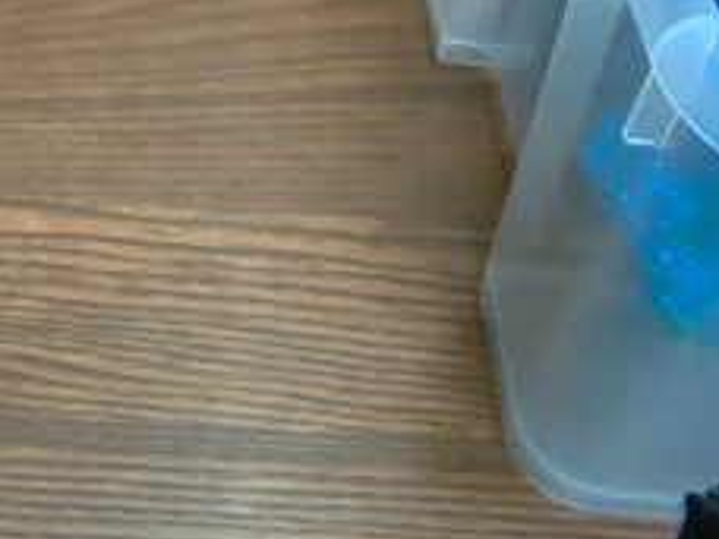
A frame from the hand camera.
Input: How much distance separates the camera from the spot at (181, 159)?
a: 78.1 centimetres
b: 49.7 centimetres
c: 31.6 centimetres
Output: c
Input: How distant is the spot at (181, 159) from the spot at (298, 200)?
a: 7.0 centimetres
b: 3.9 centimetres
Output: b
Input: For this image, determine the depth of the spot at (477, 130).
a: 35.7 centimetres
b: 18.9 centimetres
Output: a
